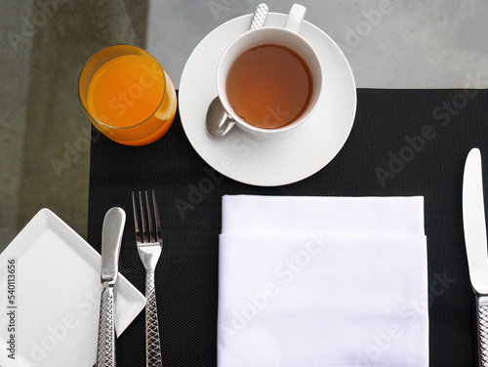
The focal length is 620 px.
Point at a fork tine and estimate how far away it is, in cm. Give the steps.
Location: (156, 218)
Edges: (153, 190), (160, 242)
Span in pixels = sqrt((160 - 153)**2 + (242 - 190)**2) = 52 px
True span ~ 4.6 cm
Distance from the camera = focal length * true span / span in pixels = 620 * 4.6 / 52 = 54.8 cm
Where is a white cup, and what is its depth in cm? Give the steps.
Location: (272, 39)
Edges: (246, 131), (299, 5)
Span in pixels = sqrt((299 - 246)**2 + (131 - 5)**2) = 137 px
True span ~ 10.9 cm
Distance from the camera = focal length * true span / span in pixels = 620 * 10.9 / 137 = 49.3 cm
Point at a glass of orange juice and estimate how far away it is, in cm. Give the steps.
Location: (127, 95)
Edges: (95, 54), (161, 136)
Span in pixels = sqrt((161 - 95)**2 + (136 - 54)**2) = 105 px
True span ~ 8.9 cm
Distance from the camera = focal length * true span / span in pixels = 620 * 8.9 / 105 = 52.6 cm
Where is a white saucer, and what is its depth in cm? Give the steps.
Location: (259, 149)
Edges: (179, 99), (350, 126)
Span in pixels = sqrt((350 - 179)**2 + (126 - 99)**2) = 173 px
True span ~ 14.8 cm
Distance from the camera = focal length * true span / span in pixels = 620 * 14.8 / 173 = 53.0 cm
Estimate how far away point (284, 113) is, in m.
0.52
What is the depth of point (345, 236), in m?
0.53
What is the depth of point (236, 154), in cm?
52.8
